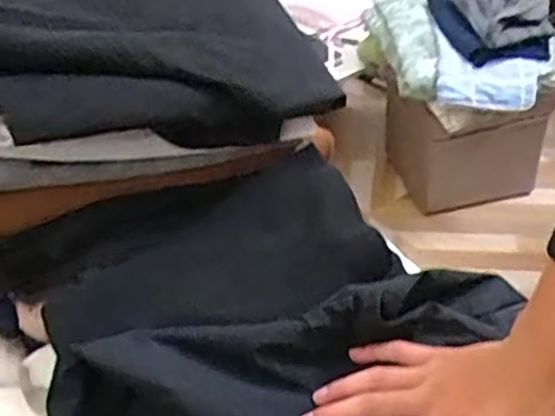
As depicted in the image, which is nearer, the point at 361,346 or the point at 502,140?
the point at 361,346

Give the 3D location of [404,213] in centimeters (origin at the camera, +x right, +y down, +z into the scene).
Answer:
(32.8, 1.6, 178.5)

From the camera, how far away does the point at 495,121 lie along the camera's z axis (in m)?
1.61

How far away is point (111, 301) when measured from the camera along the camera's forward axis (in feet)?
2.00

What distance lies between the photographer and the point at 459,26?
1.52m

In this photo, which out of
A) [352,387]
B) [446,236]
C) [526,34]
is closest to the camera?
[352,387]

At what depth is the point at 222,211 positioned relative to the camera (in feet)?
2.29

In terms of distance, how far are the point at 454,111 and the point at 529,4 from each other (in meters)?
0.26

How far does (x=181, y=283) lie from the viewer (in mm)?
627

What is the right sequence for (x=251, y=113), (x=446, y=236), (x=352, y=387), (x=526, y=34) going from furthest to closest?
(x=446, y=236) > (x=526, y=34) > (x=251, y=113) > (x=352, y=387)

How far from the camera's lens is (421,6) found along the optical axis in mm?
1672

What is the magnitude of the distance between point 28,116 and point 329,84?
26.3 cm

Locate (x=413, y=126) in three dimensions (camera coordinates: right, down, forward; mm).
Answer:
(319, -186, 1639)

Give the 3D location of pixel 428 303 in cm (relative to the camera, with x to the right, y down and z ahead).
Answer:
(12.9, 8.1, 57.5)

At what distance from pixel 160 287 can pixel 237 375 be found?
130 mm

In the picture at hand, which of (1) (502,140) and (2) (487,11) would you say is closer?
(2) (487,11)

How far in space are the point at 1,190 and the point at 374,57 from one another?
4.625 ft

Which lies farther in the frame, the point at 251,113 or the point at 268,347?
the point at 251,113

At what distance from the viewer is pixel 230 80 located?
2.171ft

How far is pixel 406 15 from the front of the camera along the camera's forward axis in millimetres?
1647

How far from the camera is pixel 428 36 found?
1.56 m

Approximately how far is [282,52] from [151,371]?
330 millimetres

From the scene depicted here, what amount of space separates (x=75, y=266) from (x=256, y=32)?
11.26 inches
